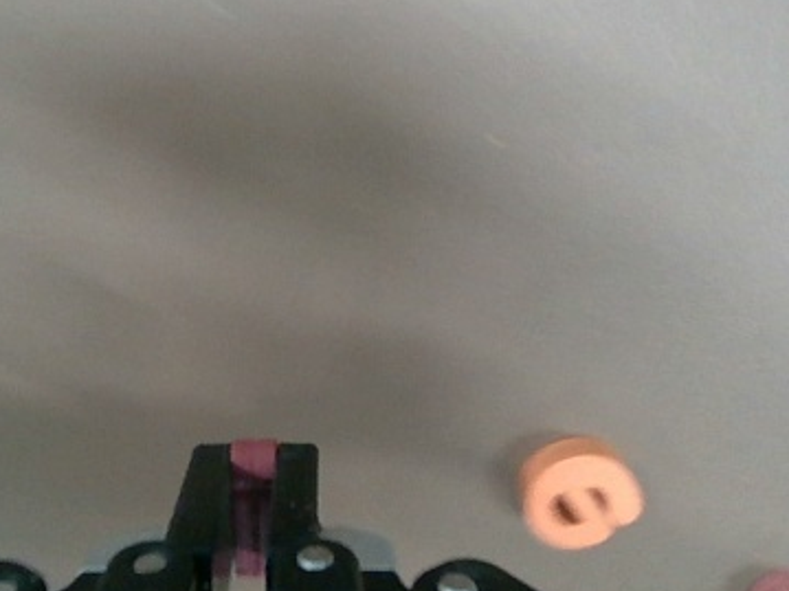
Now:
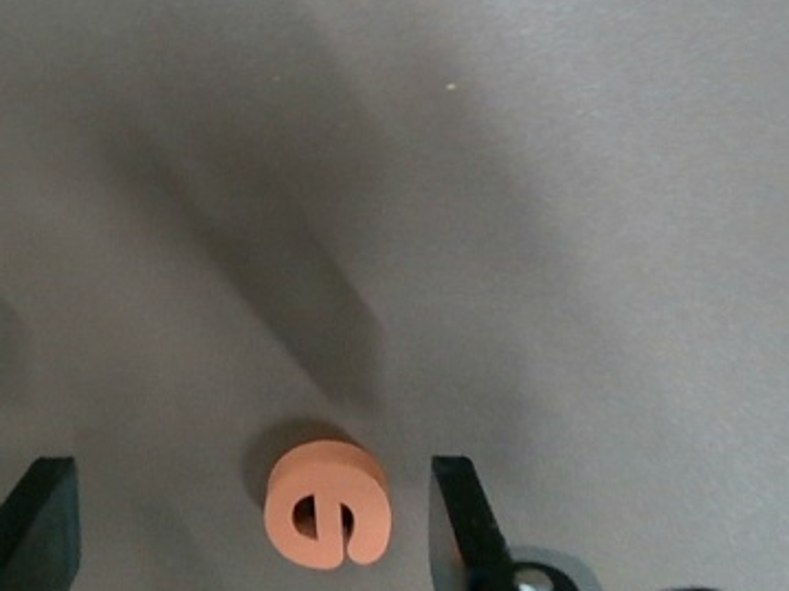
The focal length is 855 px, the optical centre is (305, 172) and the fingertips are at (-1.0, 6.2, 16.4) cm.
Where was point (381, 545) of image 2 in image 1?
[635, 504]
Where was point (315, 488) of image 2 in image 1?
[565, 482]
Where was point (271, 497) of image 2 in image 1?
[527, 498]
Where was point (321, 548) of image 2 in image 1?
[582, 529]
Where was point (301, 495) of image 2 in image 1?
[554, 492]
